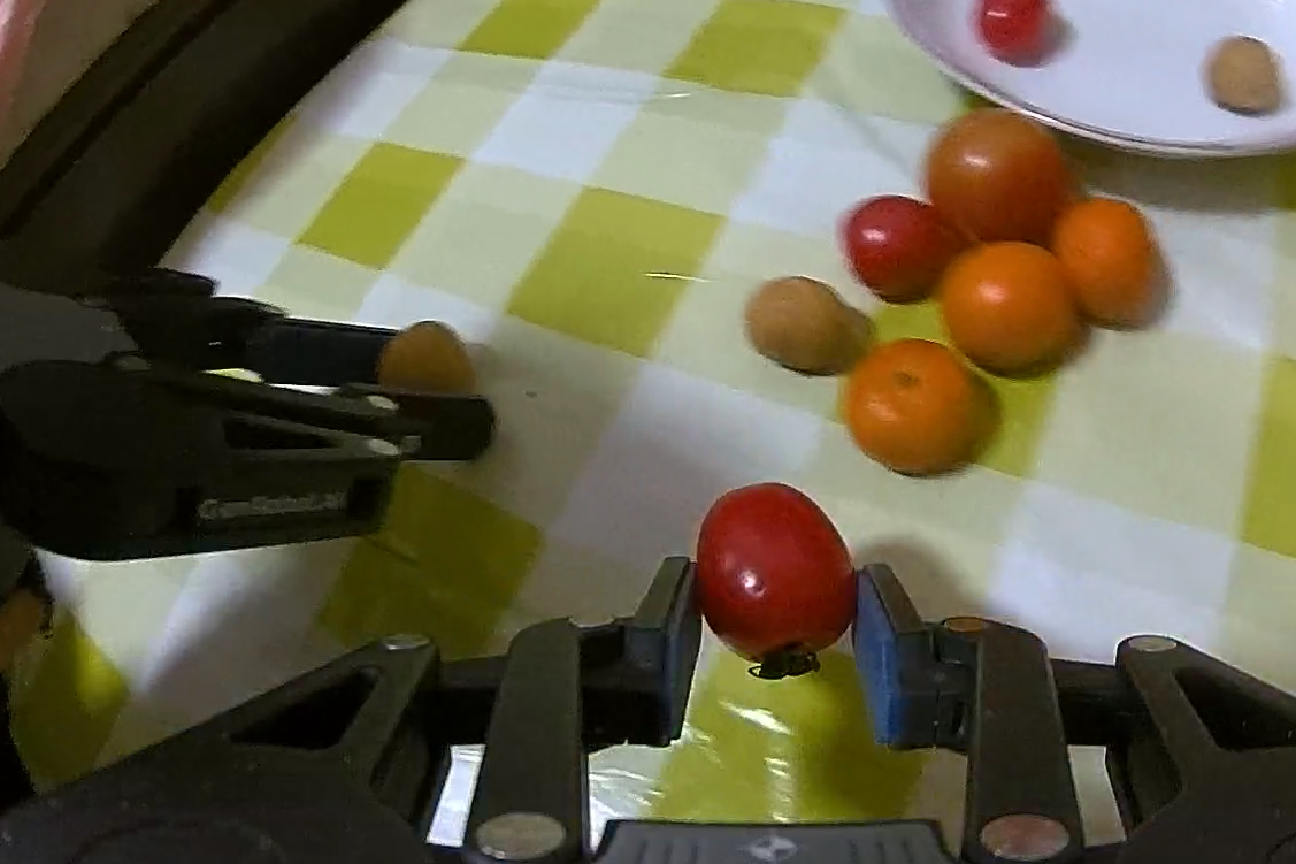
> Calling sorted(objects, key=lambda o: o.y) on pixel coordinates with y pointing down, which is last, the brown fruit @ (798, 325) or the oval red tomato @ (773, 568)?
the oval red tomato
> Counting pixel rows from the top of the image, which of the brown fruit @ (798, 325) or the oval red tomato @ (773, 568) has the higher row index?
the oval red tomato
